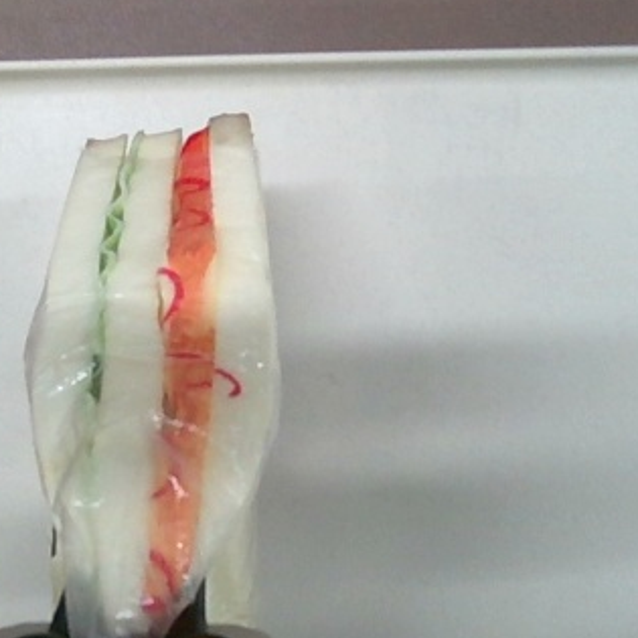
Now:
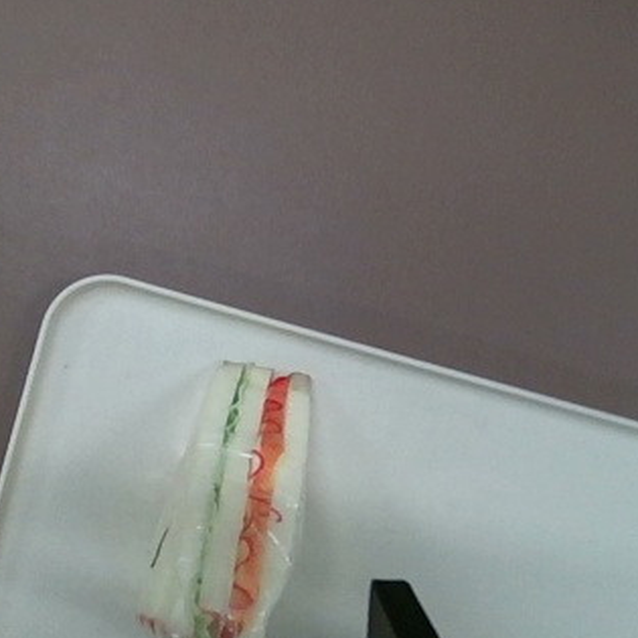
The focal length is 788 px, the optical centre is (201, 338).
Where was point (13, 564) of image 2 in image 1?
out of view
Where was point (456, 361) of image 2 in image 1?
[457, 39]
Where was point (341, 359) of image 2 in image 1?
[300, 85]
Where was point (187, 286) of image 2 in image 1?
[65, 51]
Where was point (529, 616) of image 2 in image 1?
[637, 348]
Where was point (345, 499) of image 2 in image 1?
[359, 270]
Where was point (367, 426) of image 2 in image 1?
[361, 165]
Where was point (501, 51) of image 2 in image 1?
out of view
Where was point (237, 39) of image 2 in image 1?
out of view
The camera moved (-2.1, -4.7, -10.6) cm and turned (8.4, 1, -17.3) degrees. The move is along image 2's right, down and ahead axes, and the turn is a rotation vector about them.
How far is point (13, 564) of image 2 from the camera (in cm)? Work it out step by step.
Match in image 1: out of view, so can't triangulate
Depth: about 40.6 cm
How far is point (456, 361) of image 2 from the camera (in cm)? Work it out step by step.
Match in image 1: (457, 39)
Lens distortion: small
With the camera's turn undone = (457, 39) rotated by (-8.4, -1, 17.3) degrees = (490, 247)
Parallax in y = 247 - 361 = -114 px
Pixels from centre = 247 - 338 = -91 px
Depth = (focal length * move down - pixels from centre * move ahead) / parallax = (788 * (-4.7) - (-91) * (-10.6)) / (-114) = (-3703.6 - 964.6) / (-114) = -4668.2 / (-114) = 40.9 cm
